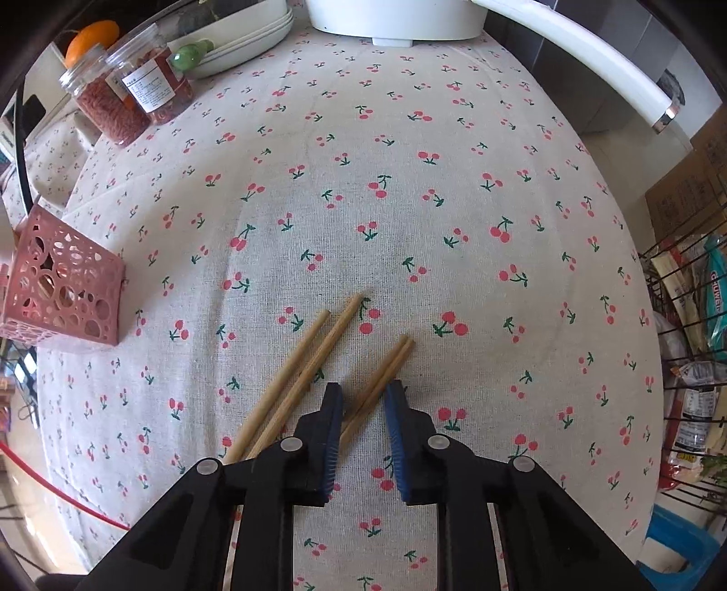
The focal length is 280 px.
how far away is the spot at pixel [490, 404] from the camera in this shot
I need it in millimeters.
121 millimeters.
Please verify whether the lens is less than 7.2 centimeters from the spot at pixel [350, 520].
No.
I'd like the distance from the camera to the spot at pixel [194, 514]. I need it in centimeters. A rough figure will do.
4 centimeters.
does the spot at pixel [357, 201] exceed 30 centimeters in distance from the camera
No.
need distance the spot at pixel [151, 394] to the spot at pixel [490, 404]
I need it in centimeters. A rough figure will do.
19 centimeters.
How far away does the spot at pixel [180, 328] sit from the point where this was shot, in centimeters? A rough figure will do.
14 centimeters.
